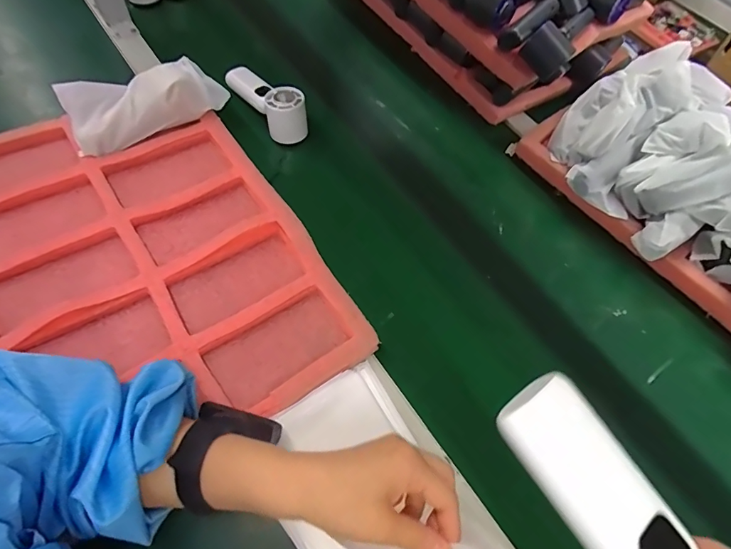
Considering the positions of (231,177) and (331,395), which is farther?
(231,177)

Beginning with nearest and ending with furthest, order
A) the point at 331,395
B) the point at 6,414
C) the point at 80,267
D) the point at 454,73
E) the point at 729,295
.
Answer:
the point at 6,414
the point at 331,395
the point at 80,267
the point at 729,295
the point at 454,73

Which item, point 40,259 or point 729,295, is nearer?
point 40,259

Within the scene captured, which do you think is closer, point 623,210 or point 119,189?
point 119,189

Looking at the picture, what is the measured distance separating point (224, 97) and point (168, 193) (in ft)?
0.555

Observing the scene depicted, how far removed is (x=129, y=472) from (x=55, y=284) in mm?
261

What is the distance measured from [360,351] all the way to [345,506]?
188 mm

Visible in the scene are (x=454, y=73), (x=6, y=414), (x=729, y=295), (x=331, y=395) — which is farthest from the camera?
(x=454, y=73)

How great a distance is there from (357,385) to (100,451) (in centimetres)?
22.0

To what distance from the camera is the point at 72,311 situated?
0.428 m

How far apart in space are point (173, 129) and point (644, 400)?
0.662 metres

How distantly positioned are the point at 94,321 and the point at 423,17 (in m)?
0.673

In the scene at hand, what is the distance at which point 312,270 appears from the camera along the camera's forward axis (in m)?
0.490

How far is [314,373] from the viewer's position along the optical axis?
43.5cm

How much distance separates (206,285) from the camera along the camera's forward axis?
480 millimetres

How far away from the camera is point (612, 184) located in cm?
58.5

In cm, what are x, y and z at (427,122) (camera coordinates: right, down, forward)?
(9.9, -24.2, 69.4)

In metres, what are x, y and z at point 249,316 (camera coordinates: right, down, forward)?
(-0.121, 0.044, 0.454)

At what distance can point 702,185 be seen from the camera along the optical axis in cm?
53.3

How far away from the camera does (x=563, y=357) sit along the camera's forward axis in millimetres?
526

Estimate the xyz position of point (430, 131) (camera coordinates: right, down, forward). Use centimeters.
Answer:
(10.4, -23.0, 69.8)

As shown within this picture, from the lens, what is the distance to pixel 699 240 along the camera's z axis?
561 mm

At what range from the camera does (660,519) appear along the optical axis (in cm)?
18.1
